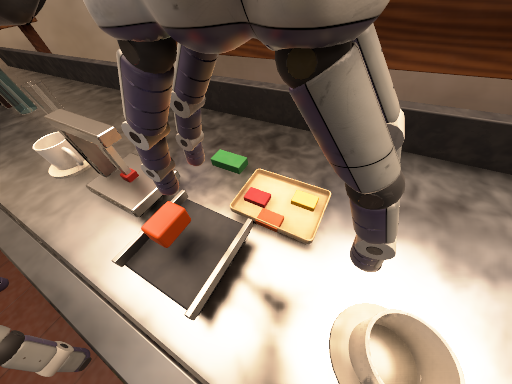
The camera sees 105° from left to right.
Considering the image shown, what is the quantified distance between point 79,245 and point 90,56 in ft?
10.917

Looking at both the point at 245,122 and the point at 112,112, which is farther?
the point at 112,112

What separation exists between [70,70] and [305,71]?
4.997 ft

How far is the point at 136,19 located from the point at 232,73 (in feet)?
13.718

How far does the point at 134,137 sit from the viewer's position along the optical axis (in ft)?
0.567

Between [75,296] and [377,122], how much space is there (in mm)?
458

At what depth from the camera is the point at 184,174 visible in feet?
1.731

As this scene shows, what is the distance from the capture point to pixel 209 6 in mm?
70

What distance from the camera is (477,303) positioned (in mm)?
293

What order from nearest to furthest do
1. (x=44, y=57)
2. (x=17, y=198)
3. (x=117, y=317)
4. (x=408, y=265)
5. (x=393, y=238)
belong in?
(x=393, y=238) < (x=117, y=317) < (x=408, y=265) < (x=17, y=198) < (x=44, y=57)

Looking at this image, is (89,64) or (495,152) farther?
(89,64)

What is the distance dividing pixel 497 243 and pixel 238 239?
453 millimetres

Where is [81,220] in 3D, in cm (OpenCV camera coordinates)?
(-40.2, 6.6, 45.5)

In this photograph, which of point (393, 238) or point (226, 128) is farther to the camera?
point (226, 128)

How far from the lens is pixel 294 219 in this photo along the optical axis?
15.58 inches

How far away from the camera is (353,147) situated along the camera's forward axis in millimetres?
91

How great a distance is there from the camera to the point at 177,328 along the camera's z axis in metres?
0.303

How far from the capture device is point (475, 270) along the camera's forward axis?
321mm

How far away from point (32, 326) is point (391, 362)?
6.792 ft

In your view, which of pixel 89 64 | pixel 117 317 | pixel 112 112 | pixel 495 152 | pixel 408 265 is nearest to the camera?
pixel 117 317

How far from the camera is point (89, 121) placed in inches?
13.69

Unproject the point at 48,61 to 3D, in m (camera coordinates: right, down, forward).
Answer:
(-1.154, -0.726, 1.098)

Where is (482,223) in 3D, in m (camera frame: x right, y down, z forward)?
(0.427, 0.059, 0.372)
